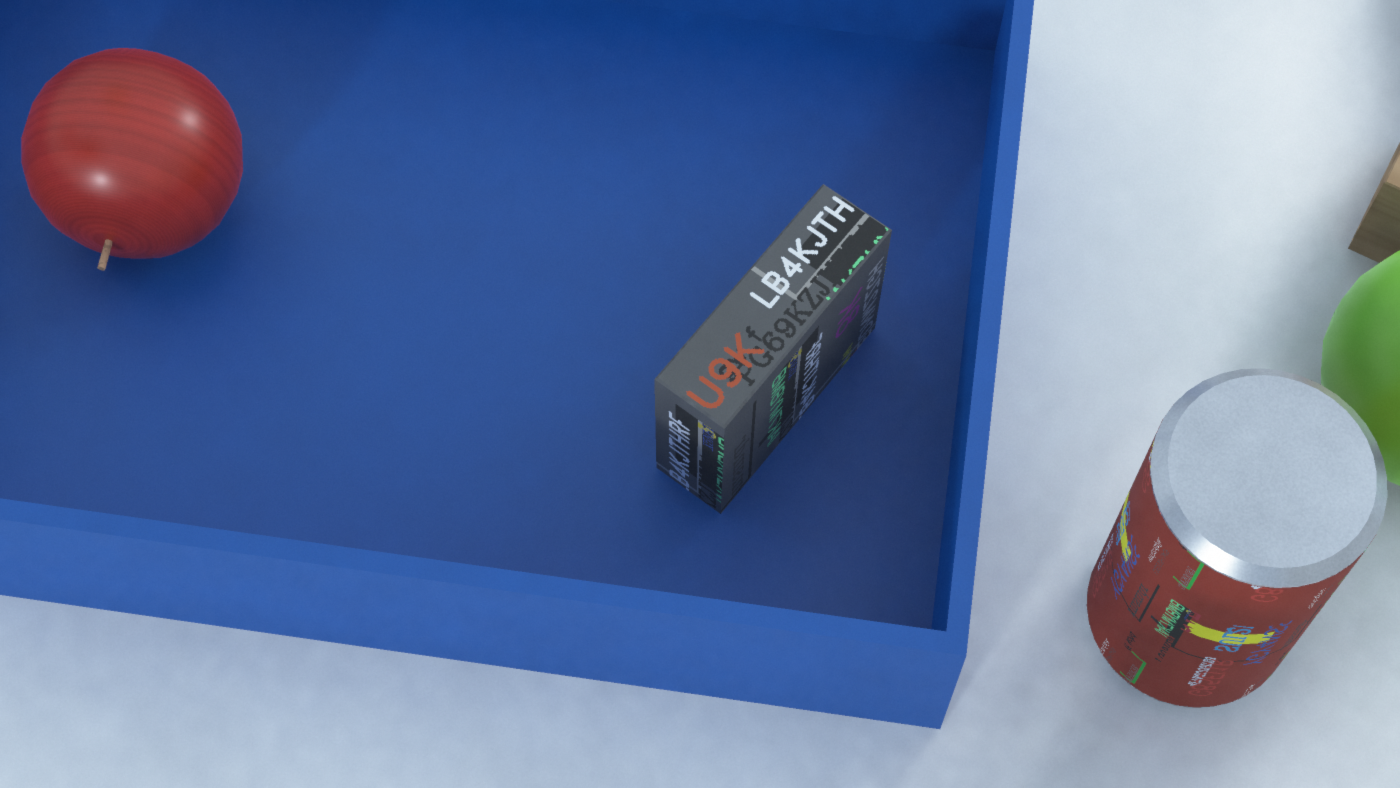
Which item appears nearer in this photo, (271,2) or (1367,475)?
(1367,475)

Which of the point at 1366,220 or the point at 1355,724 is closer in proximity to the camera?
the point at 1355,724

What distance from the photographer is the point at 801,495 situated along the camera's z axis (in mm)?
779

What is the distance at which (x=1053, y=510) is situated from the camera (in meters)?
0.780

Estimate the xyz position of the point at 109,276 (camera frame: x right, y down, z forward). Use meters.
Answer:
(-0.203, -0.040, 0.810)

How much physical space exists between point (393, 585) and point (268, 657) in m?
0.081

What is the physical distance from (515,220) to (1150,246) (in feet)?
0.726

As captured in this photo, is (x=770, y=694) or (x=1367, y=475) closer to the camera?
(x=1367, y=475)

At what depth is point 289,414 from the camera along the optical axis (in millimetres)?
789

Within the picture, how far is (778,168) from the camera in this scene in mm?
830

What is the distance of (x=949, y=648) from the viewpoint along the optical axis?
26.84 inches

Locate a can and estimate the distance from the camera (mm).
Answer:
(1234, 535), 647 mm

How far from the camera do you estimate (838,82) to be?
0.845 m

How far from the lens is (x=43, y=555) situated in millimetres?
721

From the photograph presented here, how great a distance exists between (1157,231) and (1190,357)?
0.162 ft

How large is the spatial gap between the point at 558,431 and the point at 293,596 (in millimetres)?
113

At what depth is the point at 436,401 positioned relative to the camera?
79.2 centimetres

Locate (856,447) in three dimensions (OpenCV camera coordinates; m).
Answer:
(0.052, 0.018, 0.786)
